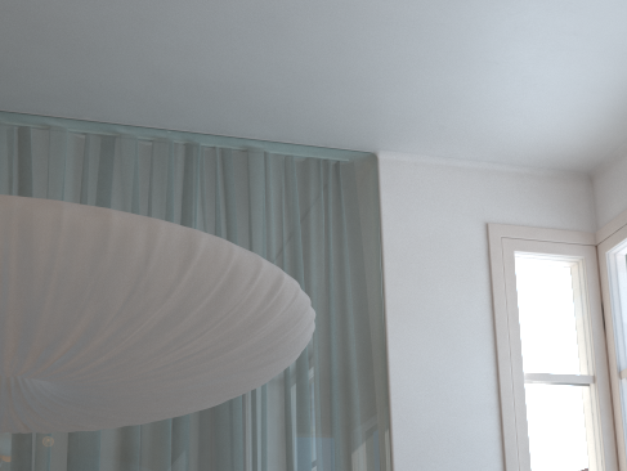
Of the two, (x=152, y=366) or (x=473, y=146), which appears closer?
(x=152, y=366)

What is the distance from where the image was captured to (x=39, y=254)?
2124 millimetres

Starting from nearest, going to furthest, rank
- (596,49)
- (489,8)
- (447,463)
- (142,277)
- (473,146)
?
1. (142,277)
2. (489,8)
3. (596,49)
4. (447,463)
5. (473,146)

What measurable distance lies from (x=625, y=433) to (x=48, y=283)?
2.85 m

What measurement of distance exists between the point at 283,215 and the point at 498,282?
0.90 metres

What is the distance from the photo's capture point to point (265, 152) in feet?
14.6

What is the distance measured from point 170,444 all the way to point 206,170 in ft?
3.46

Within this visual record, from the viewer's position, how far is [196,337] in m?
2.43

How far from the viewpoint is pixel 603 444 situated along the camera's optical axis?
437cm

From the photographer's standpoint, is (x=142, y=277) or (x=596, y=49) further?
(x=596, y=49)

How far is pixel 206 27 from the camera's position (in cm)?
373

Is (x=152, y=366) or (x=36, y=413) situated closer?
(x=152, y=366)

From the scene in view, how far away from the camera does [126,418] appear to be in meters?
2.92

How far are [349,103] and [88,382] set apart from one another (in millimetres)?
1924

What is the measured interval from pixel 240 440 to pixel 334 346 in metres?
0.51

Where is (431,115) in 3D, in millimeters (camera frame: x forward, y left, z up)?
(4295, -442, 443)

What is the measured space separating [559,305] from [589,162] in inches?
1120

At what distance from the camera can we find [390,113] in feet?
14.0

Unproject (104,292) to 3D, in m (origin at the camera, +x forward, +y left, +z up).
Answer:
(2.22, 0.40, -0.11)

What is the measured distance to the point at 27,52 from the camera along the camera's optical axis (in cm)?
385

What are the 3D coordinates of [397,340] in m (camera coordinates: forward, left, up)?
(4.29, -0.32, -0.40)

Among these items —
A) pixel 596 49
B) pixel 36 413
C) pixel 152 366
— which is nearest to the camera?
pixel 152 366

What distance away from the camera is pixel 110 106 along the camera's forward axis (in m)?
4.19
